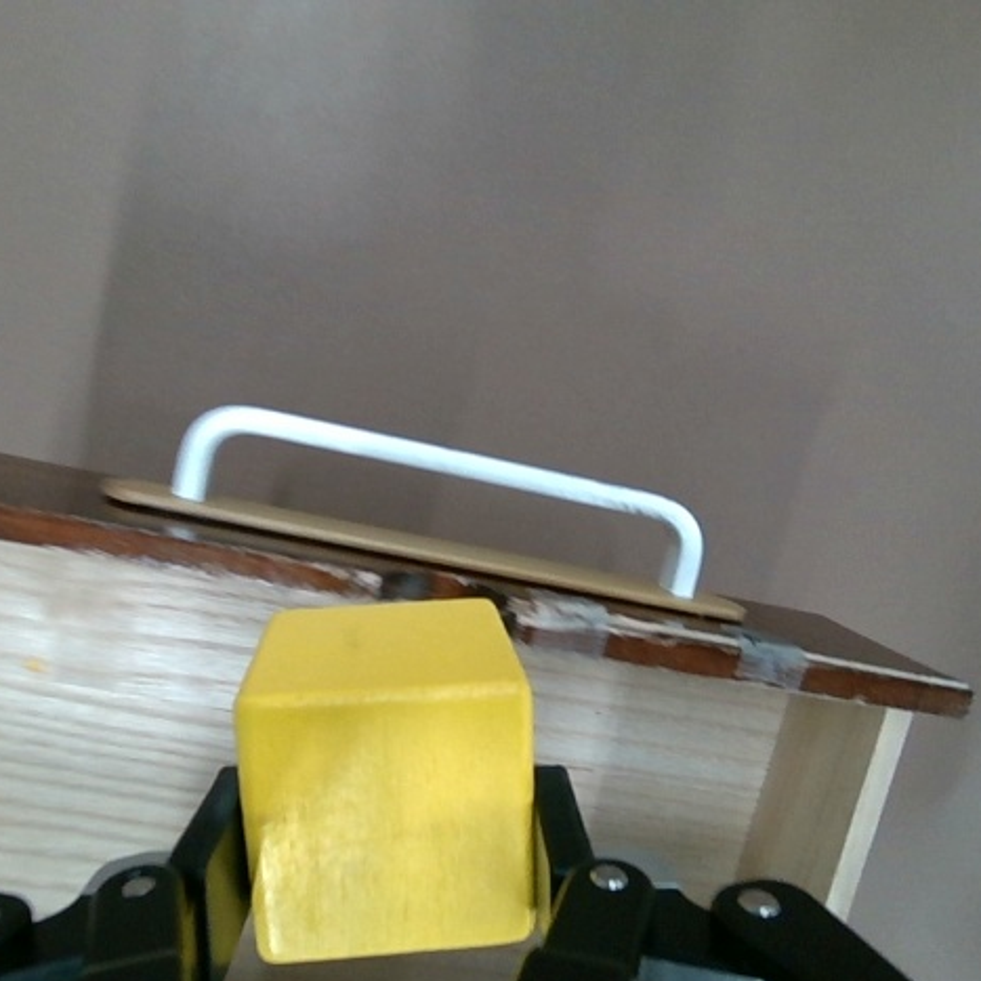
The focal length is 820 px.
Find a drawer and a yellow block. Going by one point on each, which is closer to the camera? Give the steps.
Drawer: at (87, 673), depth ≈ 27.6 cm
Yellow block: at (381, 784), depth ≈ 13.1 cm
Compare the depths: 13.1 < 27.6
Closer: yellow block
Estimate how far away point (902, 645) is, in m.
0.453
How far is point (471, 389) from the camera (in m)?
0.391
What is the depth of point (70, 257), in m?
0.355
